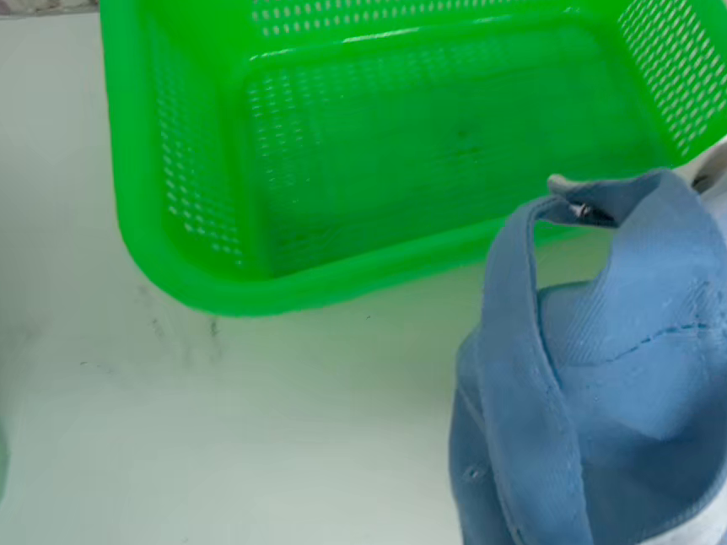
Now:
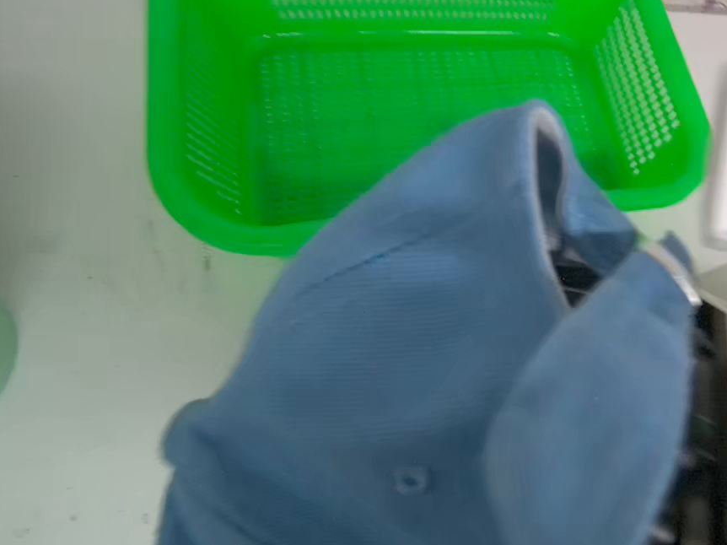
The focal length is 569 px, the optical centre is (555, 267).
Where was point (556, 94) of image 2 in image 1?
[581, 76]
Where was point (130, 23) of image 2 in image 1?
[99, 67]
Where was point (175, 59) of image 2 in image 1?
[143, 97]
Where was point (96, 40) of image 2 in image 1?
[64, 91]
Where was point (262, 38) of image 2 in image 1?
[247, 62]
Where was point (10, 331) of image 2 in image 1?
out of view
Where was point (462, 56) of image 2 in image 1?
[471, 49]
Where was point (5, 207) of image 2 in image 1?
out of view
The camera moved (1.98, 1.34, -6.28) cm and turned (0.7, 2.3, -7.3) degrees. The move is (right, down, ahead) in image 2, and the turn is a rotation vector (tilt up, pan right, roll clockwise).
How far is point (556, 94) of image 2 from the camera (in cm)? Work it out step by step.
In image 1: (581, 76)
Lens distortion: small, but non-square pixels can throw off triangulation
Estimated depth ≈ 53.5 cm
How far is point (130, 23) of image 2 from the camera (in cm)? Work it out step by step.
In image 1: (99, 67)
Lens distortion: small, but non-square pixels can throw off triangulation
Estimated depth ≈ 45.6 cm
